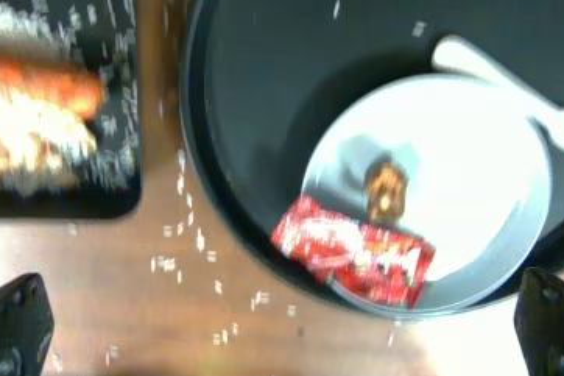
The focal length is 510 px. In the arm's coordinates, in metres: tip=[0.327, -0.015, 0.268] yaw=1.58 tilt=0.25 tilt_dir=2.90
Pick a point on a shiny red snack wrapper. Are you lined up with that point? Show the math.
Shiny red snack wrapper: at (365, 256)
Spot straight below the gripper: (263, 85)
Gap right in the image: about 0.076 m
Gap up in the image: about -0.128 m
Image right, in the arm's axes = (cos(yaw), sin(yaw)) = (cos(1.58), sin(1.58)) = (-0.009, 1.000)
Image up, in the arm's axes = (-sin(yaw), cos(yaw)) = (-1.000, -0.009)
Move = gap right * image right + gap up * image up = 0.076 * (-0.009, 1.000) + (-0.128) * (-1.000, -0.009) = (0.127, 0.077) m
Goal = tip + move = (0.327, -0.015) + (0.127, 0.077) = (0.454, 0.062) m
Length of the move = sqrt(0.127^2 + 0.077^2) = 0.149 m
Lined up (within 0.02 m)? 0.149 >= 0.02, so no
